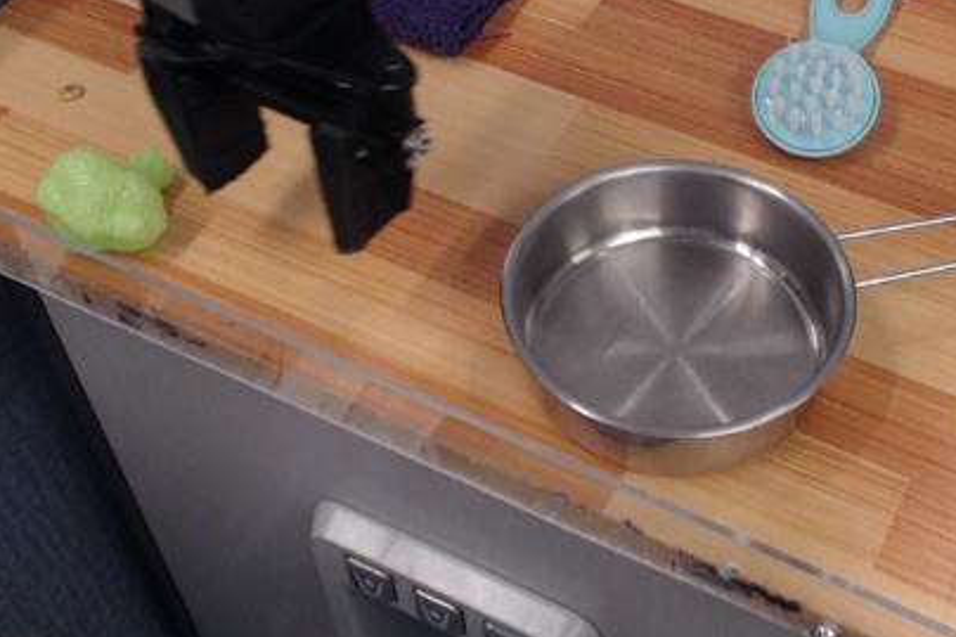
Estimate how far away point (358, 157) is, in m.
0.377
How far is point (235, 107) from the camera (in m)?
0.429
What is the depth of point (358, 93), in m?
0.378
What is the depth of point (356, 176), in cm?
38.1
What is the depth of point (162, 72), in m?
0.404
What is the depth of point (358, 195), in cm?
38.6
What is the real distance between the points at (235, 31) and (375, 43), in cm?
3.7
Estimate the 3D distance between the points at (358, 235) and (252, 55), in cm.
5.9
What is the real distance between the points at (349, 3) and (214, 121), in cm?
6.5
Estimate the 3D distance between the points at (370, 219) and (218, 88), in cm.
6.5
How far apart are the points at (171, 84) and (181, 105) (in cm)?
0.7
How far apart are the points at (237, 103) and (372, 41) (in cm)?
7.4
